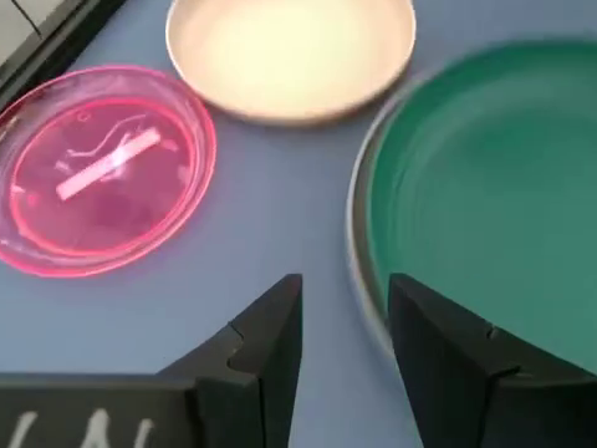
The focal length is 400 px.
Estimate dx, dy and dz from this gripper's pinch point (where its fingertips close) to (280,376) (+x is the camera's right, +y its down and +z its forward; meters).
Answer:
(-0.016, 0.007, -0.038)

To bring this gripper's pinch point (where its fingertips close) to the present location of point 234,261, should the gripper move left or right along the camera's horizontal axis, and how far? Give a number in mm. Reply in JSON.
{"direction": "left", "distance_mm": 50}

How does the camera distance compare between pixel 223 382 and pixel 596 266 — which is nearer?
pixel 223 382

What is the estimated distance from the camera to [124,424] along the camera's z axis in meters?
0.036

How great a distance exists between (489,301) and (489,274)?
1.6cm

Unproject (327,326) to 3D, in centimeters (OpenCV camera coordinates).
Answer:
(1.6, 5.5, 21.7)

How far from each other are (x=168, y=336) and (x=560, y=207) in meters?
0.239

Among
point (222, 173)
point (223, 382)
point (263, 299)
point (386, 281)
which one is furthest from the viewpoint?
point (222, 173)

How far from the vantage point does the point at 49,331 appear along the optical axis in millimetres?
224

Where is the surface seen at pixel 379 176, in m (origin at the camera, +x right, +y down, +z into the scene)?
(0.048, -0.028, 0.237)

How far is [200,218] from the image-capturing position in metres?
0.250

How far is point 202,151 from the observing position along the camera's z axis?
0.267 m

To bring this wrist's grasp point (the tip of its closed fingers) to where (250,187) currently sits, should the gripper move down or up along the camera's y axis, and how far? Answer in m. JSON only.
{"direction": "up", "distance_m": 0.043}

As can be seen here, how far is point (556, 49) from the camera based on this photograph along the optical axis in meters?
0.246

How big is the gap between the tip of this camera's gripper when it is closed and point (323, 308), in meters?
0.116

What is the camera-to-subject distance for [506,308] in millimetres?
211

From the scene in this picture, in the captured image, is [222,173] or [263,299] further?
[222,173]

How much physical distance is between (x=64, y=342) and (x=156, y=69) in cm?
19.9

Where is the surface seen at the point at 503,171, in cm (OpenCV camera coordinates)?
(12.7, -3.3, 24.7)

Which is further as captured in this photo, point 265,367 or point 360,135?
point 360,135

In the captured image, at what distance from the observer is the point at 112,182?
0.262 metres

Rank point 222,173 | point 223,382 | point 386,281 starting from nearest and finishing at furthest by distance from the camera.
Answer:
point 223,382 < point 386,281 < point 222,173

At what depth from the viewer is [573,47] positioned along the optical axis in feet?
0.801

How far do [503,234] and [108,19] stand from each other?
1.099 feet

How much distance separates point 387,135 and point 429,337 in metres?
0.187

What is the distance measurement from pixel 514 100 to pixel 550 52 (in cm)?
3.4

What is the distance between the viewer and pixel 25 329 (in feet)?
0.738
